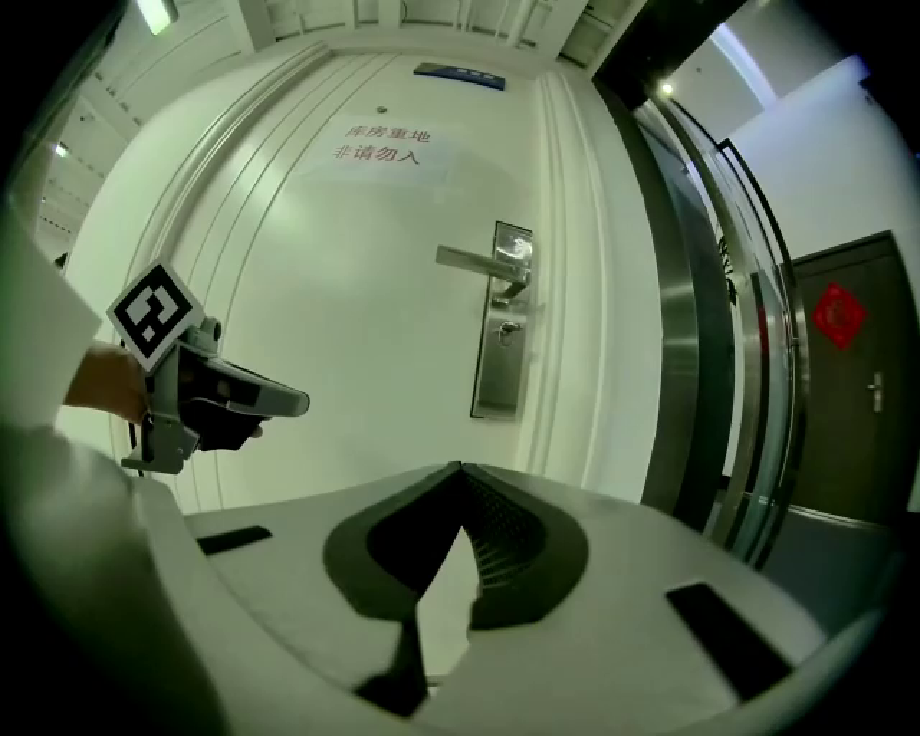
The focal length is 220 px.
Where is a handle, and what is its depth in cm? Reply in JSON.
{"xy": [486, 262], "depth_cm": 26.2}
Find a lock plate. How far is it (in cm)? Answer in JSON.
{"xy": [503, 338], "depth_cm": 32.4}
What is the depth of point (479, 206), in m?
0.344
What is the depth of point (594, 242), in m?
0.317
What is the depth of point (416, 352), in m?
0.315
